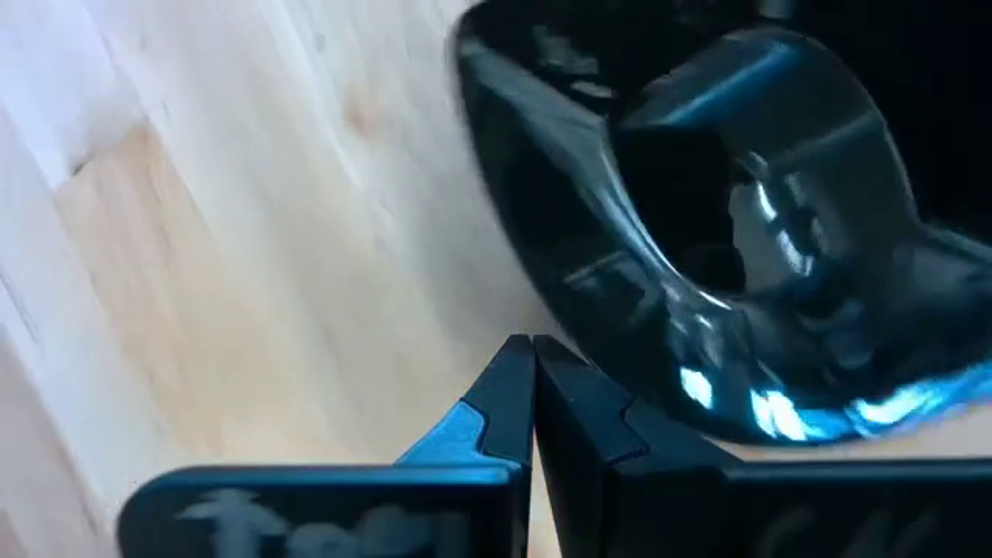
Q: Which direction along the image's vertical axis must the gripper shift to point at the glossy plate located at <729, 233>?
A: up
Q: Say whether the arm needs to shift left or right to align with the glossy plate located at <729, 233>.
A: right
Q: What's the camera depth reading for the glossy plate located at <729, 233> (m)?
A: about 0.097 meters
